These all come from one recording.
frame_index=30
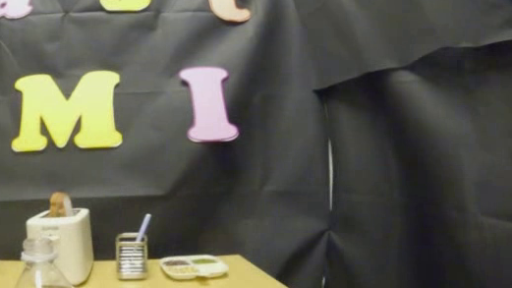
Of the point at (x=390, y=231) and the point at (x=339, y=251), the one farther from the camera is the point at (x=339, y=251).
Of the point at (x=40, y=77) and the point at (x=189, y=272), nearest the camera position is the point at (x=189, y=272).
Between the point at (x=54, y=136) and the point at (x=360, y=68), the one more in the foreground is the point at (x=54, y=136).
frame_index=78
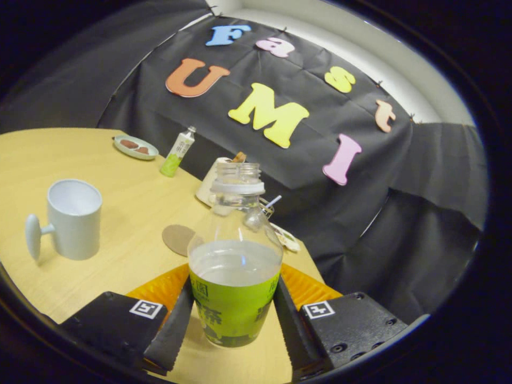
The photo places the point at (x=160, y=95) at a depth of 26 inches.
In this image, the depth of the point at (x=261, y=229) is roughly 4 inches.
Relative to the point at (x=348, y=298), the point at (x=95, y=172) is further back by 9 inches.
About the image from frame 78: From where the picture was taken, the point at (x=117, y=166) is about 16 inches away.
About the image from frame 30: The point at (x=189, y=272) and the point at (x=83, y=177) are 18 inches apart.
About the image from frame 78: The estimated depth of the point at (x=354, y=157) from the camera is 33 inches.
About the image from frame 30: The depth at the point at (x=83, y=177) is 32 inches.
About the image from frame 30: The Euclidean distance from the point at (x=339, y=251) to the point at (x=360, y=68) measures 26 inches.
